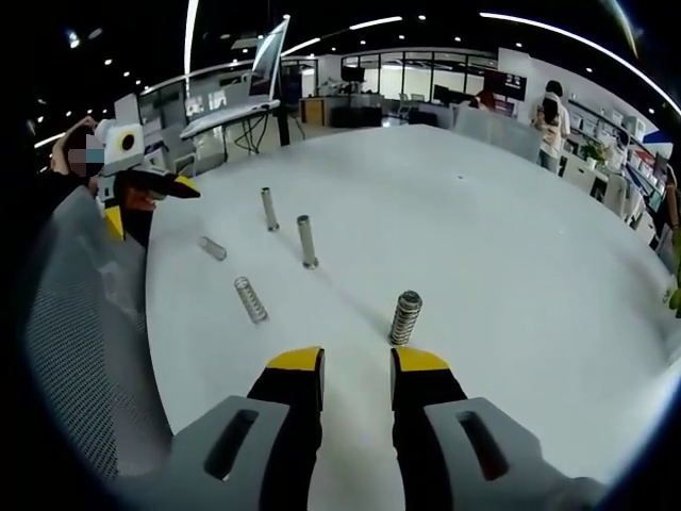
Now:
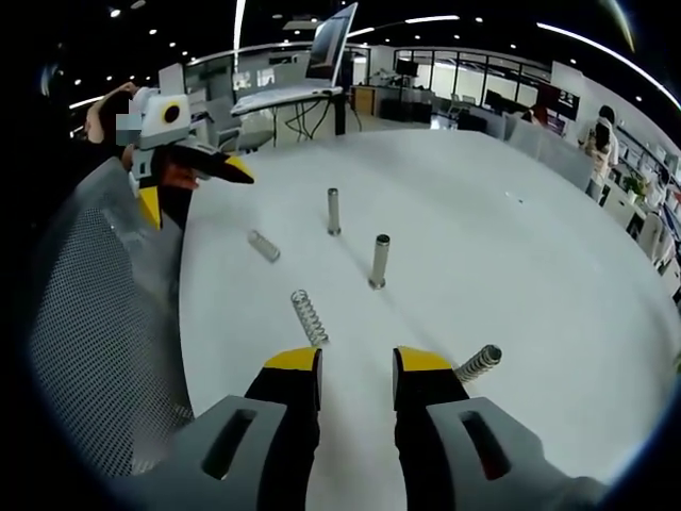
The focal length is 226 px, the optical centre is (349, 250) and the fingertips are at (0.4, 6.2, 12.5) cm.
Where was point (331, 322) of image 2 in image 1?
[270, 302]
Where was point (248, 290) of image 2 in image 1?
[201, 287]
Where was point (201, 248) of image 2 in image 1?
[162, 262]
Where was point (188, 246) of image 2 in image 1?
[151, 262]
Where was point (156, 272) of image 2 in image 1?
[125, 286]
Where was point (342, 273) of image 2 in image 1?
[279, 260]
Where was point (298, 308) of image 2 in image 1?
[241, 293]
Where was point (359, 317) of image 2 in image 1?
[295, 295]
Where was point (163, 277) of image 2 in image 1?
[131, 291]
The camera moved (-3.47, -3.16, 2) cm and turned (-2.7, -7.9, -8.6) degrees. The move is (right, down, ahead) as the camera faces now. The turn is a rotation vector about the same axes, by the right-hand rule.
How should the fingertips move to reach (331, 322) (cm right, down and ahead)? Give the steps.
Match in image 1: (270, 302)
Lens distortion: small
Corrected for the turn = (270, 302) rotated by (2.7, 7.9, 8.6) degrees = (298, 280)
Disparity in y = 280 − 322 = -42 px
Pixels from centre = 280 − 250 = 30 px
Depth = (focal length × move down − pixels from centre × move ahead) ÷ disparity = (226 × (-3.16) − 30 × 2) ÷ (-42) = (-714.16 − 60) ÷ (-42) = -774.16 ÷ (-42) = 18.4 cm
Right of the camera ≈ -1.6 cm
Down from the camera ≈ 6.1 cm
From the fingertips = (right, down, depth) − fingertips = (-1.6, 6.1, 18.4) − (0.4, 6.2, 12.5) = (-2.0, -0.1, 5.9) cm
Between the fingers? no
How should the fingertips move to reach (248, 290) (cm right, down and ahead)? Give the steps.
Match in image 1: (201, 287)
Lens distortion: large, but it has little effect on this depth
Corrected for the turn = (201, 287) rotated by (2.7, 7.9, 8.6) degrees = (240, 255)
Disparity in y = 255 − 290 = -35 px
Pixels from centre = 255 − 250 = 5 px
Depth = (focal length × move down − pixels from centre × move ahead) ÷ disparity = (226 × (-3.16) − 5 × 2) ÷ (-35) = (-714.16 − 10) ÷ (-35) = -724.16 ÷ (-35) = 20.7 cm
Right of the camera ≈ -10.1 cm
Down from the camera ≈ 4.0 cm
From the fingertips = (right, down, depth) − fingertips = (-10.1, 4.0, 20.7) − (0.4, 6.2, 12.5) = (-10.5, -2.2, 8.2) cm
Between the fingers? no
